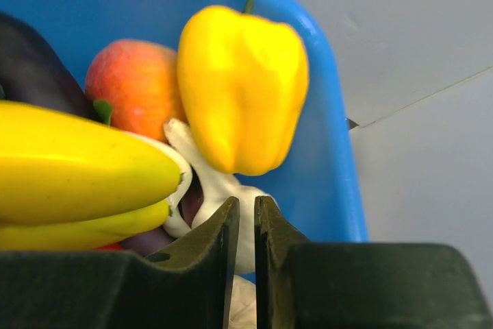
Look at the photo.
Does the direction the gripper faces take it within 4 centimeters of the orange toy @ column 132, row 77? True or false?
false
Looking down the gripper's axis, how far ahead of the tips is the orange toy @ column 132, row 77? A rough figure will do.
It's 5 centimeters.
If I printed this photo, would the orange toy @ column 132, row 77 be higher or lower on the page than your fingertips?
The orange toy @ column 132, row 77 is higher in the photo.
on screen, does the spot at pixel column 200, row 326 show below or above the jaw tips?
The spot at pixel column 200, row 326 appears below the jaw tips in the image.
